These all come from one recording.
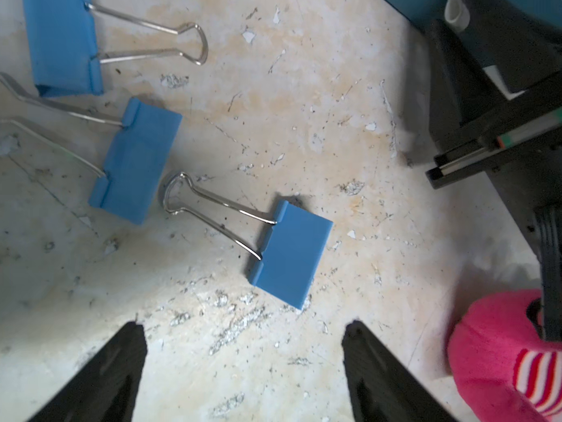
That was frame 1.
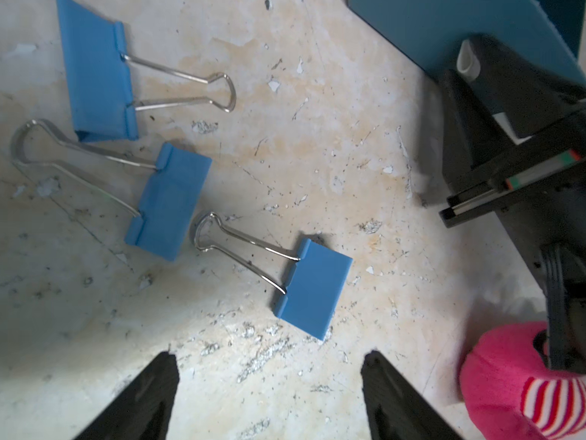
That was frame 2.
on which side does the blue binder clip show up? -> left
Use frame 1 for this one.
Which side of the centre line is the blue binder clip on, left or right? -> left
